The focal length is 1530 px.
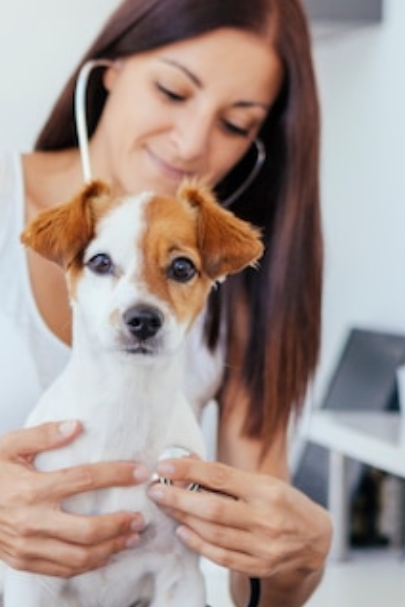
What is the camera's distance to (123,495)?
1.06 metres

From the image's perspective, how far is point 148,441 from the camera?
1.08 meters

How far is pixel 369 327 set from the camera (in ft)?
9.66

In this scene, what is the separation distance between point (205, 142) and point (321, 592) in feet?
3.32

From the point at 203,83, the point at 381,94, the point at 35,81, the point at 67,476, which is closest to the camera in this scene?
the point at 67,476

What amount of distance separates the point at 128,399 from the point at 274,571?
21cm

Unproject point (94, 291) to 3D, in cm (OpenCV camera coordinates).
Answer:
(-7, -1, 102)

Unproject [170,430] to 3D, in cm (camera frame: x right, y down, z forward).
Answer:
(-2, 9, 109)

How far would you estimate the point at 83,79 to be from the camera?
4.69 feet

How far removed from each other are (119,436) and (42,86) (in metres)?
2.62

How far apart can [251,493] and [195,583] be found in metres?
0.08

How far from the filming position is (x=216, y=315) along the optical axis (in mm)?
1531

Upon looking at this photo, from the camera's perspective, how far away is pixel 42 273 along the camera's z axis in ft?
4.79

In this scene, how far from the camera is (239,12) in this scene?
1427mm

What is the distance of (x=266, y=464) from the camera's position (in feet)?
5.01

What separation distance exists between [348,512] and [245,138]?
1.15 metres

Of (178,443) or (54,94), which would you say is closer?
(178,443)

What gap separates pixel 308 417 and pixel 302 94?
3.97 ft

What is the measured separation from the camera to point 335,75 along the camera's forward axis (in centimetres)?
316

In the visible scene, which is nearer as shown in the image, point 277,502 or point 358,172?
point 277,502

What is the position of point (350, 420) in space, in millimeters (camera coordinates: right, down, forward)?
(231, 184, 2413)

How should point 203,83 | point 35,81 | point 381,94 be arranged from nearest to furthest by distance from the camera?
point 203,83
point 381,94
point 35,81

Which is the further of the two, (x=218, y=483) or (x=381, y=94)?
(x=381, y=94)
